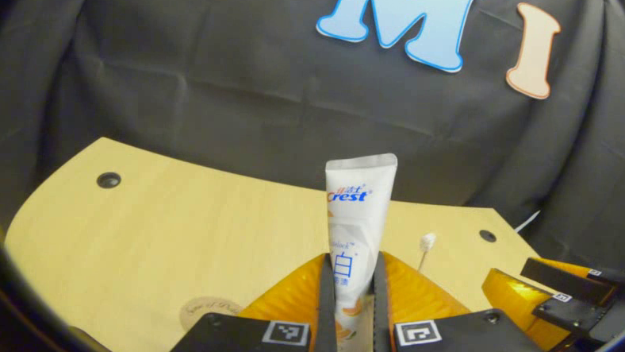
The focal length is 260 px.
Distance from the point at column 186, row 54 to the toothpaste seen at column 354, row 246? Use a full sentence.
The toothpaste seen at column 354, row 246 and the point at column 186, row 54 sit about 29.1 in from each other.
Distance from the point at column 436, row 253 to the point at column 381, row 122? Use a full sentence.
The point at column 381, row 122 and the point at column 436, row 253 sit about 17.3 in from each other.
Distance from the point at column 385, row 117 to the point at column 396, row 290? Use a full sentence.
The point at column 396, row 290 and the point at column 385, row 117 sit about 26.5 in from each other.
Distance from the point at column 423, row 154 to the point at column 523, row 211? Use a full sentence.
The point at column 523, row 211 and the point at column 423, row 154 sit about 28.3 in from each other.
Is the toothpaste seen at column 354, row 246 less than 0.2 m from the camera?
Yes.
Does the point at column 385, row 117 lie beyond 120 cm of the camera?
No.
